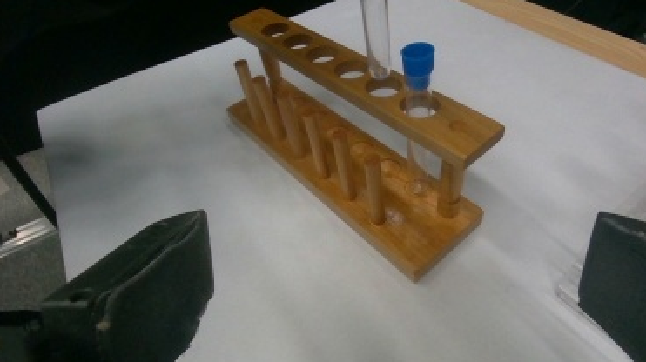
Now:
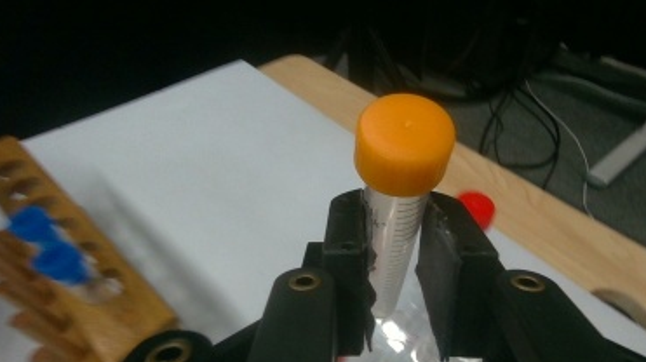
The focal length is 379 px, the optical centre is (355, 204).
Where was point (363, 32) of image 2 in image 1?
out of view
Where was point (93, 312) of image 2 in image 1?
[427, 124]
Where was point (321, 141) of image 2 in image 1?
[512, 42]
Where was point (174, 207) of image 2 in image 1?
hidden
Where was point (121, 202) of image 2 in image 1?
hidden
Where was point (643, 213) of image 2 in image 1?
out of view
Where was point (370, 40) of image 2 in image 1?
out of view
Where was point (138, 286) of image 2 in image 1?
[459, 107]
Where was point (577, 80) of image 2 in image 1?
out of view
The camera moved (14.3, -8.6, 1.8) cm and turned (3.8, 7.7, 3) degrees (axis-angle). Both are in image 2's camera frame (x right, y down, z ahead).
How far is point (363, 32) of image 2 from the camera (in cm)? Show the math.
Same point in image 1: out of view, so can't triangulate
Estimated depth ~ 145.9 cm
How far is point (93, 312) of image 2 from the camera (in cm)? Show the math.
Same point in image 1: (427, 124)
Lens distortion: small
Without the rotation = (427, 124) rotated by (-3.8, -7.7, -3) degrees = (371, 149)
Parallax in x = 371 - 93 = 278 px
Pixels from centre = 371 - 355 = 16 px
Depth = (focal length * move right - pixels from centre * move ahead) / parallax = (379 * 14.3 - 16 * 1.8) / 278 = (5419.7 - 28.8) / 278 = 5390.9 / 278 = 19.4 cm
